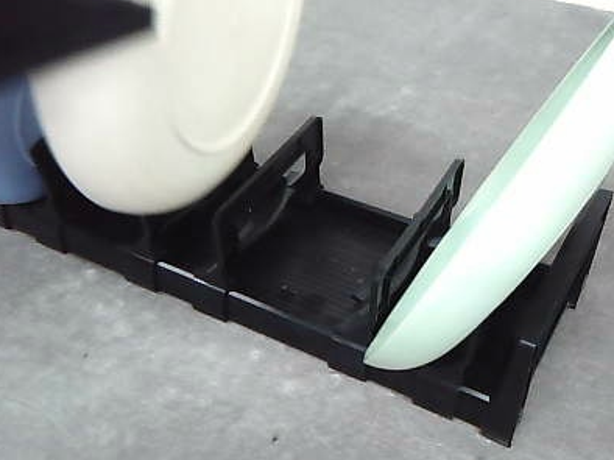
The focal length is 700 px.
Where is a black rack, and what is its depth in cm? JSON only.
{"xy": [276, 254], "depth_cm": 43.9}
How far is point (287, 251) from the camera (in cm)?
44.0
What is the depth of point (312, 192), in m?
0.451
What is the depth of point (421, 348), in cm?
28.7
